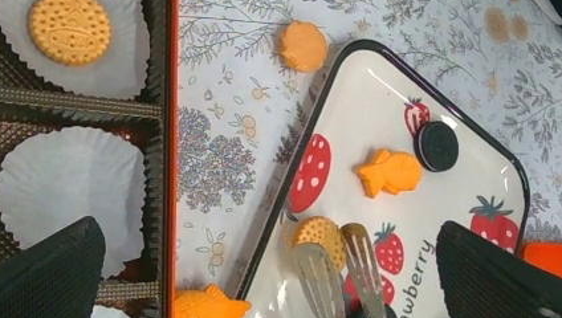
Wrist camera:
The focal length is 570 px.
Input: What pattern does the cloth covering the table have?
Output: It has a print of leafy sprigs and plants on a pale background.
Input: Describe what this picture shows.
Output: A gripper reaches over a white tray holding several cookie-like pieces, beside a divided box with paper cups on a patterned tablecloth.
Input: How far away from the viewer does the spot at pixel <232, 25> sit? Round it. Reply in plain English.
Output: The camera is 43cm from the spot at pixel <232, 25>.
Input: Quick one: the spot at pixel <492, 141> or the strawberry-print plate at <350, 100>, which is farther out from the camera? Reply in plain English.
Output: It's the spot at pixel <492, 141>.
Input: Distance of the spot at pixel <9, 78> from the lens? Round it. Reply in plain English.
Output: Depth: 34cm.
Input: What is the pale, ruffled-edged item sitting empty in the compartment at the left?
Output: A white paper baking cup
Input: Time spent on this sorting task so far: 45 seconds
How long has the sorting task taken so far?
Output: 45 seconds
Input: Need the closer of the golden cookie at <320, 229> and the spot at pixel <463, 163> to the camera. Reply in plain English.
Output: Closer: the golden cookie at <320, 229>
